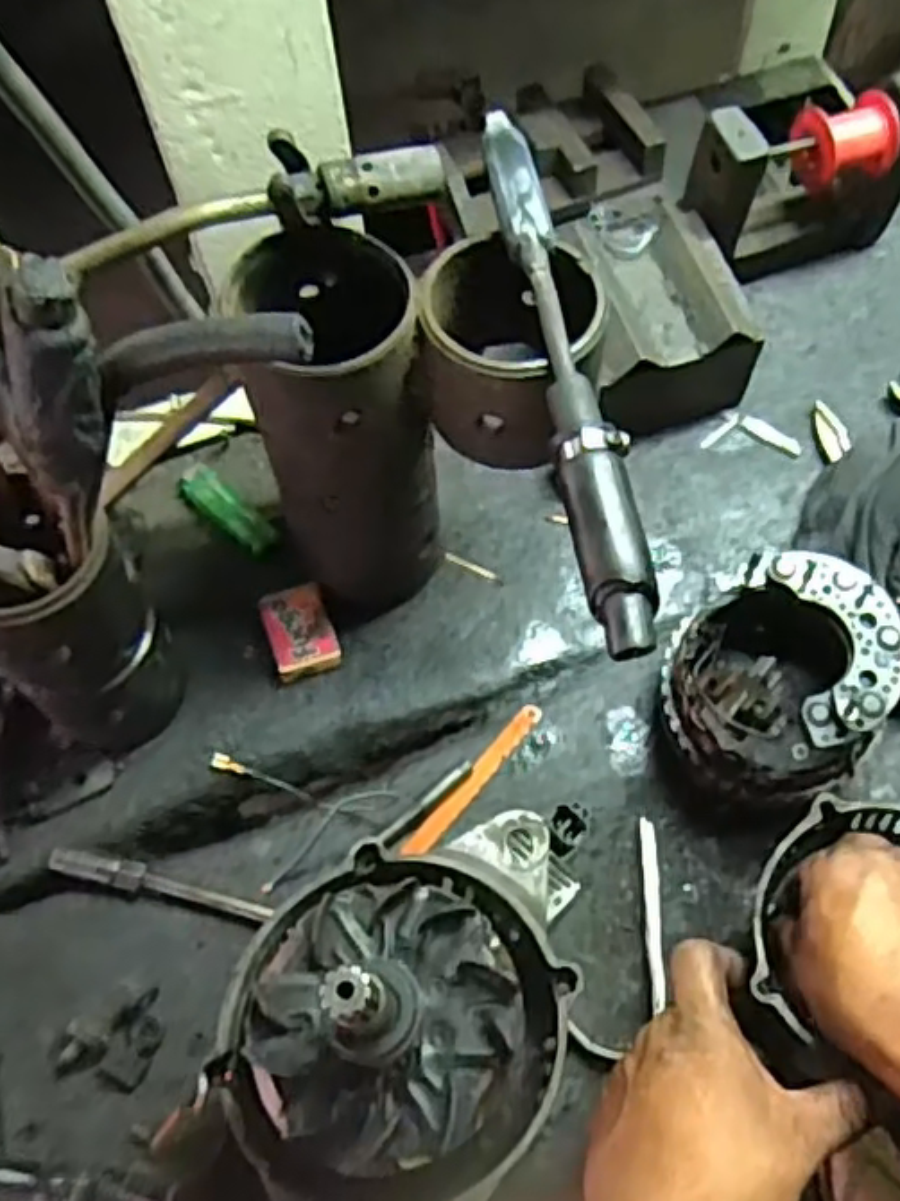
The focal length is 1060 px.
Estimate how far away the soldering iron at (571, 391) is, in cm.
46.7
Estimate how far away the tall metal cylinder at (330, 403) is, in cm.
58.5
